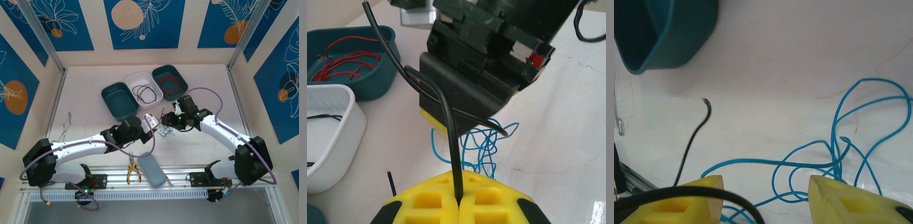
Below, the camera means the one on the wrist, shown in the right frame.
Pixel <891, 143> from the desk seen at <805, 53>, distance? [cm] roughly 10.3cm
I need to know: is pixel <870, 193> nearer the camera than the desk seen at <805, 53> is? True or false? True.
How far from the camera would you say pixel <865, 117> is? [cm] 16.0cm.
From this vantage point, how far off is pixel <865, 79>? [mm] Its depth is about 157mm.
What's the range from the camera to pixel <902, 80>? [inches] About 5.6in from the camera.
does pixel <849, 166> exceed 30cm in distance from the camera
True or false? False.
